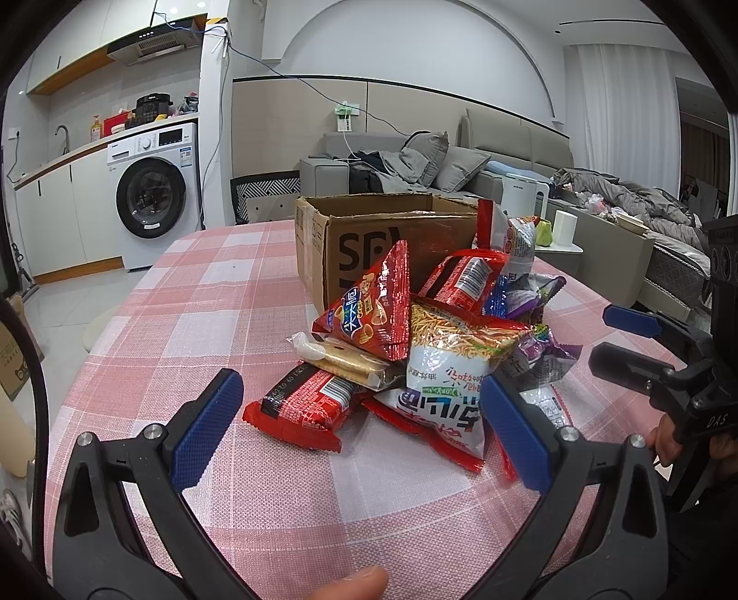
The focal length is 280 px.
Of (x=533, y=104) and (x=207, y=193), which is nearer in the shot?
(x=207, y=193)

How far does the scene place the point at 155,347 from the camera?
0.301m

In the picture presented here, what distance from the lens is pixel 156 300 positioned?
0.390 meters

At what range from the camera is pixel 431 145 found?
7.989 ft

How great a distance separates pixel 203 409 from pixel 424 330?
18.1 cm

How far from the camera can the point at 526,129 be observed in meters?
2.876

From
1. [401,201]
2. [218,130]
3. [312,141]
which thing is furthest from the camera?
[312,141]

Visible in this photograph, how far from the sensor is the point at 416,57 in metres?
2.373

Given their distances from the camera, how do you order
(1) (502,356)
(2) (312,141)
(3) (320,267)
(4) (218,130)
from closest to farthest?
(1) (502,356) < (3) (320,267) < (4) (218,130) < (2) (312,141)

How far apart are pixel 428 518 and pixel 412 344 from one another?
143mm

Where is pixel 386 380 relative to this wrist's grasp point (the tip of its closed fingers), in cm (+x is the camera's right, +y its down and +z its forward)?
(2.0, 3.7, 9.0)

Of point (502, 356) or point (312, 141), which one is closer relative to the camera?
point (502, 356)

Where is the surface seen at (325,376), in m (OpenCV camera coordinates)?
(-0.032, 0.075, 0.240)

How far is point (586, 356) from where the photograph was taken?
0.313 meters

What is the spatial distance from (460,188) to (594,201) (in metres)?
1.399

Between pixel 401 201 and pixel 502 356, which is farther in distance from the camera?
pixel 401 201

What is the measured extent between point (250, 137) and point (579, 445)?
10.104ft

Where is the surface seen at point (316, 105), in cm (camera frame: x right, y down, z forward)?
(-45.9, -186.7, 241.7)

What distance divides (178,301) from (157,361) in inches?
5.40

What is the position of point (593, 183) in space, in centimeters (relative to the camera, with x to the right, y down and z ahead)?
(246.5, -113.4, 211.9)

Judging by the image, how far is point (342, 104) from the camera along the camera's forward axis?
8.075 feet

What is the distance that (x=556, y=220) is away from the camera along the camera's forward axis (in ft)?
4.023

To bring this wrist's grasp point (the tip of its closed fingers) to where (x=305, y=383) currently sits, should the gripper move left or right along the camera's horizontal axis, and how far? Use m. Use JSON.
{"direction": "left", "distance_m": 0.047}

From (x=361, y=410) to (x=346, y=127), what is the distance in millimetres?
2951

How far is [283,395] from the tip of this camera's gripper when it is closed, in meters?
0.113

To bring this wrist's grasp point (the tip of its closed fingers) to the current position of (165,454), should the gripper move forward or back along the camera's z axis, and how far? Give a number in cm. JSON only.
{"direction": "back", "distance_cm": 7.5}

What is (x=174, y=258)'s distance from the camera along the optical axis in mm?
551
